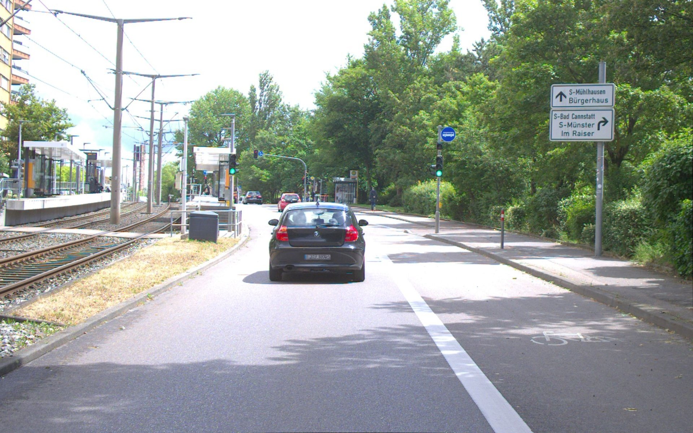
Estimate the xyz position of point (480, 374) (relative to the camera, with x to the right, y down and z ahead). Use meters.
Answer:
(1.19, 1.40, 10.74)

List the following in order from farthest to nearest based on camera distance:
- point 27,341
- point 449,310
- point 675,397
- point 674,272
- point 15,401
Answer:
1. point 674,272
2. point 449,310
3. point 27,341
4. point 675,397
5. point 15,401

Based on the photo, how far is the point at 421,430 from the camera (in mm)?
8074

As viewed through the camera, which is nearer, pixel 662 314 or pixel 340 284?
pixel 662 314

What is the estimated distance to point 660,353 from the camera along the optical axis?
12434mm

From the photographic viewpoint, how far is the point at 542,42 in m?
31.3

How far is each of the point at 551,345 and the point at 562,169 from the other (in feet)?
92.6

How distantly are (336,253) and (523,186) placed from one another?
116 ft

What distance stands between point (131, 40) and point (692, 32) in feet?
144

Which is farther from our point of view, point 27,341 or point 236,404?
point 27,341

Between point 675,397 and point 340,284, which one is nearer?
point 675,397

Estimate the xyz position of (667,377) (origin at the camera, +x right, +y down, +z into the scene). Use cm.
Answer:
(280, 143, 1070)

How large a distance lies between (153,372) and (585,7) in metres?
22.9

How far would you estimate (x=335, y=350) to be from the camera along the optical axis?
40.7 feet

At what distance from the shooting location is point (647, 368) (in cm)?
1126

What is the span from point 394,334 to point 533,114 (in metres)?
19.1

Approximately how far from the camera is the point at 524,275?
969 inches

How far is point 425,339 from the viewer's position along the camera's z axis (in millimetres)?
13500

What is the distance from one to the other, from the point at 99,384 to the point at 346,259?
11100mm

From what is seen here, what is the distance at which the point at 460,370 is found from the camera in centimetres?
1095

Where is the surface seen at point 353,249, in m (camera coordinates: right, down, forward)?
(0.16, 0.62, 20.80)

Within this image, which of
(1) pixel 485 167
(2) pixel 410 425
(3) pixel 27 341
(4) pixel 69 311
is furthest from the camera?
(1) pixel 485 167

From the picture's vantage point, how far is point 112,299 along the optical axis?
16.7m
